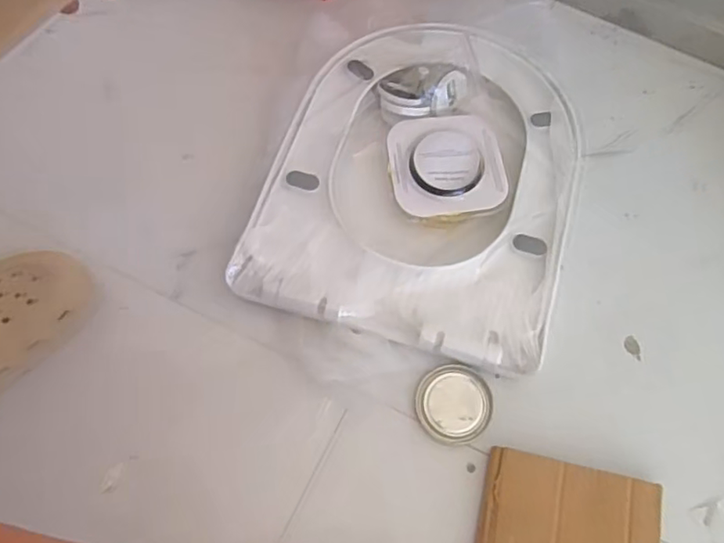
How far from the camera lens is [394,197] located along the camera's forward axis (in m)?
0.676

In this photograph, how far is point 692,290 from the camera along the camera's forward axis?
656mm

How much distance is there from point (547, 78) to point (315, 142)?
0.298 meters

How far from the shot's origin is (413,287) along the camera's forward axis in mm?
627

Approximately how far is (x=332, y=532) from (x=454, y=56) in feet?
1.763

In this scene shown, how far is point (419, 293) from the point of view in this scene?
625 mm

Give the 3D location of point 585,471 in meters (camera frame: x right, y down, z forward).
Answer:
(0.208, 0.186, 0.559)

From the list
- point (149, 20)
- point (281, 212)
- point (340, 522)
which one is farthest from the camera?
point (149, 20)

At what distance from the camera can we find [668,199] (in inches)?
27.56

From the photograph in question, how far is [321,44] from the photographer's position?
0.771 meters

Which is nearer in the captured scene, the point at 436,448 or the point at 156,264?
the point at 436,448

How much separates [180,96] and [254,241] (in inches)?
10.34

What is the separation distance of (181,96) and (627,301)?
595 mm

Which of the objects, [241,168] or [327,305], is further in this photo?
[241,168]

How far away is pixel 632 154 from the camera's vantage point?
728 millimetres

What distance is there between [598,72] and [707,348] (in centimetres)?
37.4

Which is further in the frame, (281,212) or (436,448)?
(281,212)

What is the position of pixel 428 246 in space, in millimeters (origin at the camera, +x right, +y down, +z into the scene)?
(72, -28, 651)

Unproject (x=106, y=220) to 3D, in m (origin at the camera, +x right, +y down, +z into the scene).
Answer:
(-0.291, -0.059, 0.709)

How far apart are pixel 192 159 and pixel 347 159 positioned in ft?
0.620

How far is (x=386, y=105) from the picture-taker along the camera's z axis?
0.707 meters

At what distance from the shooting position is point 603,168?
718mm

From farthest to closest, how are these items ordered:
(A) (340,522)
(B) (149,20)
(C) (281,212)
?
1. (B) (149,20)
2. (C) (281,212)
3. (A) (340,522)
